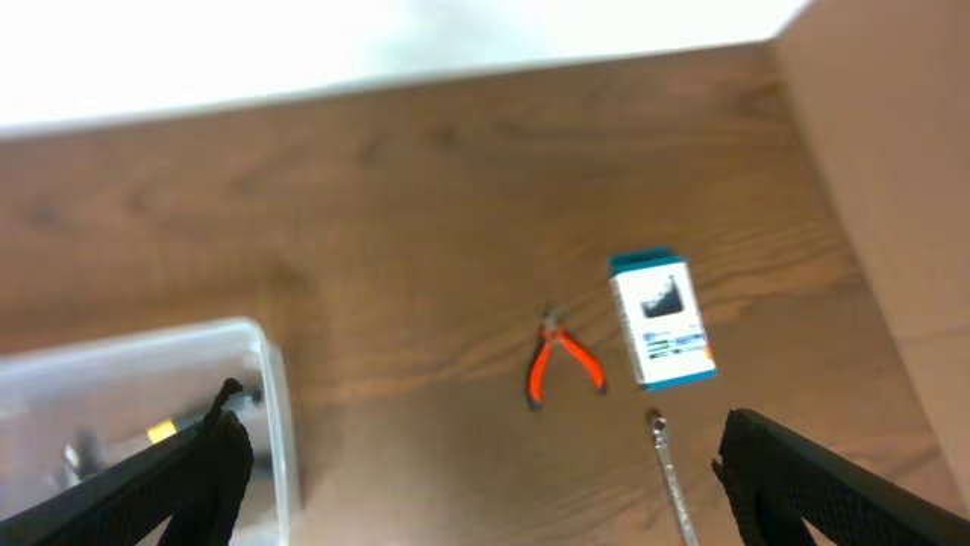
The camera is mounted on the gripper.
### what is distance between the small screwdriver box at (658,310) and the wrench at (658,423)
A: 11.6cm
B: 16.3cm
A

### Estimate the small screwdriver box's real width, not how big it looks in the image.
A: 5.9cm
B: 12.2cm
C: 8.5cm
C

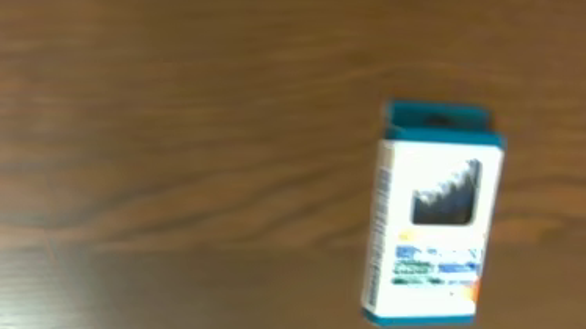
### Estimate the box at (441,148)'s real width, not how big it looks in the image.
A: 36.5cm
B: 17.1cm
C: 77.8cm
D: 8.0cm
D

